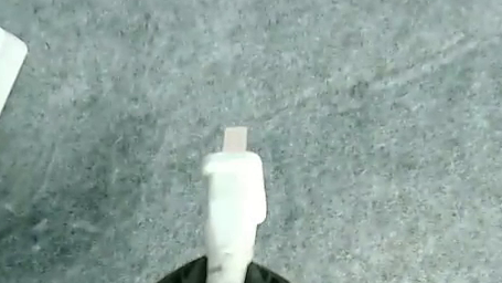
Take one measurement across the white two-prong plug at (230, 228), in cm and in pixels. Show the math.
True size ≈ 1.3 cm
Edge pixels: (205, 229), (257, 228)
Apparent size = √((257 - 205)² + (229 - 228)²) = 52 px
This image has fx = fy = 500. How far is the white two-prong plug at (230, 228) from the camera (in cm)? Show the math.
Depth = focal length × true size / apparent size = 500 × 1.3 / 52 = 12.5 cm
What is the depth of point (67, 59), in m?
0.21
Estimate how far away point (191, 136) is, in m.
0.21
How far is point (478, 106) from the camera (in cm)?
20.7
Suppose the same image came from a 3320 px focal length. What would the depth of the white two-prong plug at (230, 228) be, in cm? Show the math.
Depth = focal length × true size / apparent size = 3320 × 1.3 / 52 = 83.0 cm
